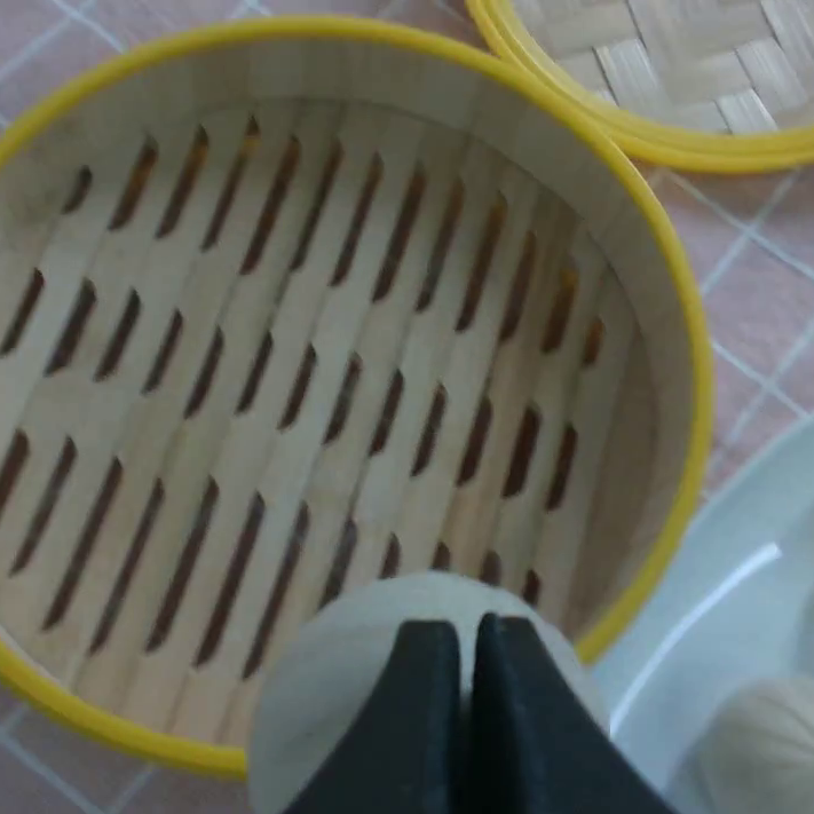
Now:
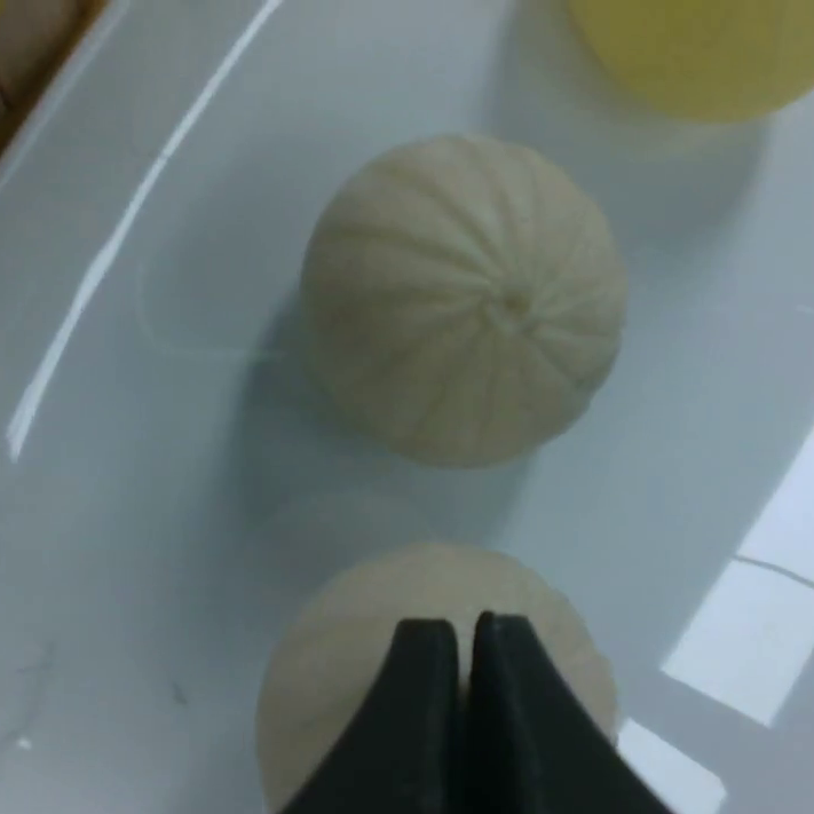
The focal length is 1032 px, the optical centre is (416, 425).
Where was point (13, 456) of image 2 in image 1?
out of view
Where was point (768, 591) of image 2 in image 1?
out of view
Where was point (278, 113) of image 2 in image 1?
[687, 651]
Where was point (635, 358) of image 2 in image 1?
out of view
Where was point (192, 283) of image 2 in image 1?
[644, 742]
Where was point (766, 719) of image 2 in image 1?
out of view
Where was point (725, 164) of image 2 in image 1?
out of view
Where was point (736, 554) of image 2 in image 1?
out of view
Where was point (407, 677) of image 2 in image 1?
on the gripper
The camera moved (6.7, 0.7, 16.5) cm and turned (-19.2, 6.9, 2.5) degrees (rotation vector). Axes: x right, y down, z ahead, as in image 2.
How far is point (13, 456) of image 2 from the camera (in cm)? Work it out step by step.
Same point in image 1: out of view, so can't triangulate
Depth by eye ~ 16.0 cm
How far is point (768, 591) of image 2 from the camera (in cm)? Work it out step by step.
Same point in image 1: out of view, so can't triangulate
Depth by eye ~ 19.8 cm
